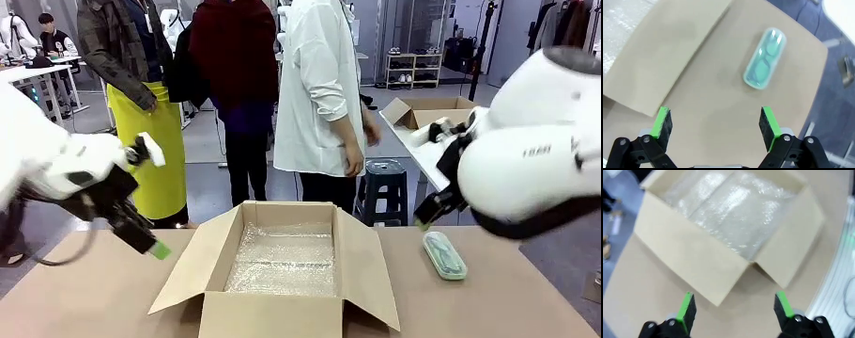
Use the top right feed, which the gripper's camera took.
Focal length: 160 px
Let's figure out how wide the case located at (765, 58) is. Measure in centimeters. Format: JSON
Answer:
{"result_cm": 6}
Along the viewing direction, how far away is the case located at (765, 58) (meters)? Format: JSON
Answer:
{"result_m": 0.38}
